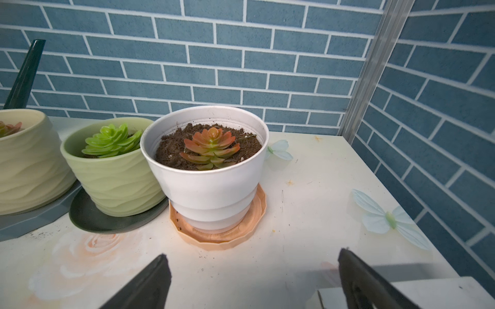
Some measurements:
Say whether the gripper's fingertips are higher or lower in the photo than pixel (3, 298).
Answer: higher
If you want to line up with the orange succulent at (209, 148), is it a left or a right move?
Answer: left
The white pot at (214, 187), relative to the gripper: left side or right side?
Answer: left
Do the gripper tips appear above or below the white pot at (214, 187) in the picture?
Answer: below
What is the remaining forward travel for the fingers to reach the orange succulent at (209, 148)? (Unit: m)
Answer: roughly 0.113 m
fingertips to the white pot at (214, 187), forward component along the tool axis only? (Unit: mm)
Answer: roughly 63 mm
